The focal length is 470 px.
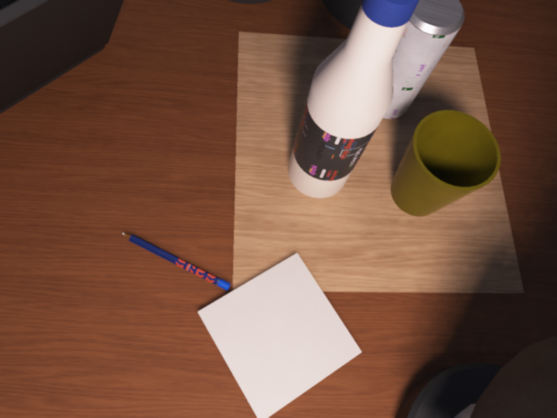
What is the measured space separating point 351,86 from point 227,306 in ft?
0.694

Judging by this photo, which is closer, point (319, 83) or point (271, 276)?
point (319, 83)

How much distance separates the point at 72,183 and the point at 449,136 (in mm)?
351

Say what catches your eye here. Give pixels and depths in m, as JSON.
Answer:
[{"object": "can", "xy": [422, 49], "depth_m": 0.398}, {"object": "pencil", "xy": [177, 261], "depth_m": 0.417}, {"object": "tile", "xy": [278, 335], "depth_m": 0.402}, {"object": "cup", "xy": [448, 159], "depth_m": 0.450}]

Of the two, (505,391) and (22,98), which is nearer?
(505,391)

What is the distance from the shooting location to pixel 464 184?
0.432 metres

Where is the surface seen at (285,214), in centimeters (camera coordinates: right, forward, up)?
(0.6, 44.9, -0.6)

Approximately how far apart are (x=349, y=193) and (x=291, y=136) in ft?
0.271

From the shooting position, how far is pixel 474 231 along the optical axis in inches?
18.31

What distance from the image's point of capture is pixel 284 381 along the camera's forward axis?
0.389 m

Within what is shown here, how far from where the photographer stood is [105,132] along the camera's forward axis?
46.3cm

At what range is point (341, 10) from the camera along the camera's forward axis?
1.746ft

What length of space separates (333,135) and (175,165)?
0.578ft

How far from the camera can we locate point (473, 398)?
37.4 cm

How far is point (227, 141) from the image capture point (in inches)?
18.67

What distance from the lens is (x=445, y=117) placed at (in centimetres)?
40.8

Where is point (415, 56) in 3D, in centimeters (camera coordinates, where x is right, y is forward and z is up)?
(11.8, 40.7, 13.1)

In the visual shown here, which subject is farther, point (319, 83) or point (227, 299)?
point (227, 299)
